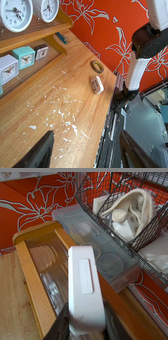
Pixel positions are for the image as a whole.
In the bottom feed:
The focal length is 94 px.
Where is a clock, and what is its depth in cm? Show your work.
Position in the image: (84, 282)
Opposite edges: (68, 291), (100, 289)
Size in the image = √((100 − 68)² + (291 − 289)²) = 32 px
Real size ≈ 3.0 cm
Distance = focal length × real size ÷ size in the image = 94 × 3.0 ÷ 32 = 8.8 cm
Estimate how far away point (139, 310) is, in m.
0.389
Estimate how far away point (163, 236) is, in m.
0.210
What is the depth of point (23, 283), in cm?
45.0
